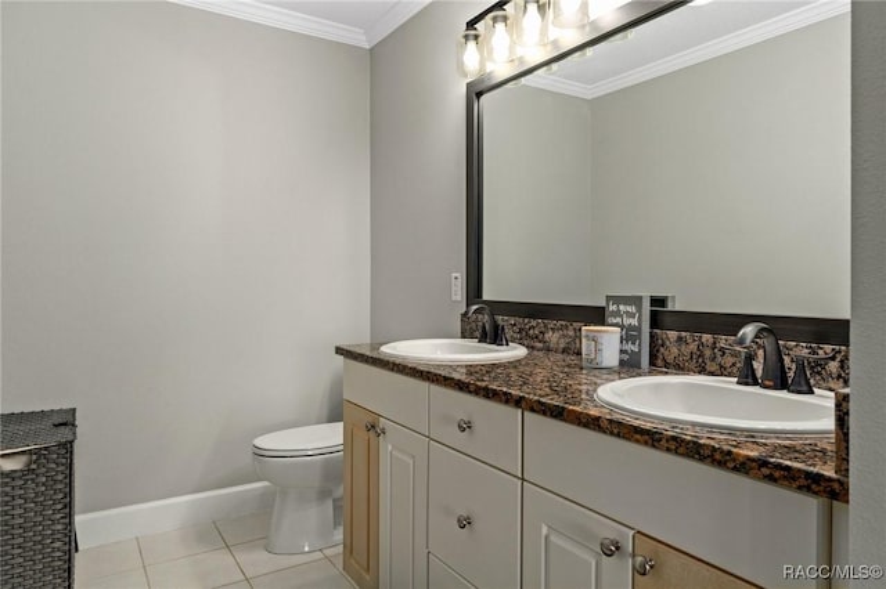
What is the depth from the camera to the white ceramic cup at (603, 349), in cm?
150.9
